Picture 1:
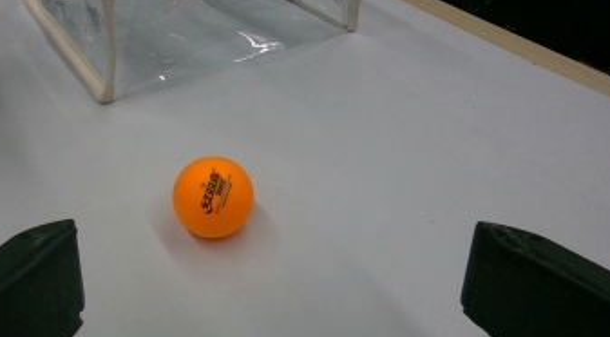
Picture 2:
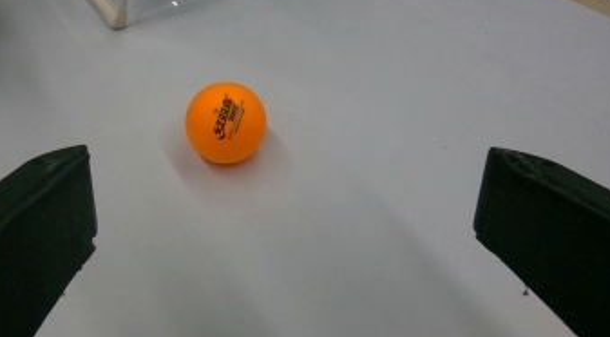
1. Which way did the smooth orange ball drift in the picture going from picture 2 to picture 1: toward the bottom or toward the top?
toward the bottom
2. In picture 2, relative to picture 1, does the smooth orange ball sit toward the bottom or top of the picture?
top
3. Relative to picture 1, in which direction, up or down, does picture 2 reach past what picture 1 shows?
down
